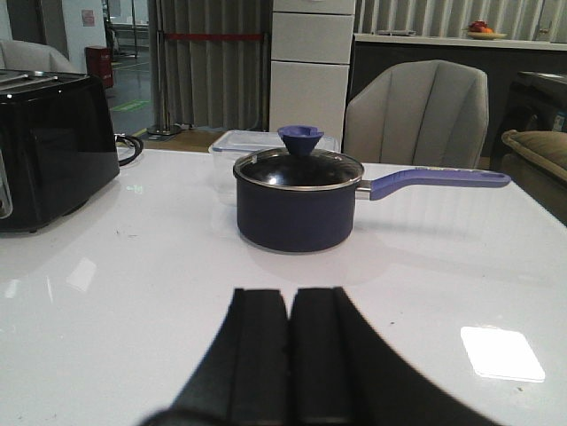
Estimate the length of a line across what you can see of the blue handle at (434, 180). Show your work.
True span ≈ 16.5 cm
Opposite edges: (370, 187), (502, 173)
Apparent span = sqrt((502 - 370)^2 + (187 - 173)^2) = 133 px
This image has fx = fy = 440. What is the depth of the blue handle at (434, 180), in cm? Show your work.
Distance from the camera = focal length * true span / apparent span = 440 * 16.5 / 133 = 54.6 cm
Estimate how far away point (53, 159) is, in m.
0.568
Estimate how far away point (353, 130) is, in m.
1.559
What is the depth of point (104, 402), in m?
0.326
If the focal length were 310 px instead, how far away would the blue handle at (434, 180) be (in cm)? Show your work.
Distance from the camera = focal length * true span / apparent span = 310 * 16.5 / 133 = 38.5 cm
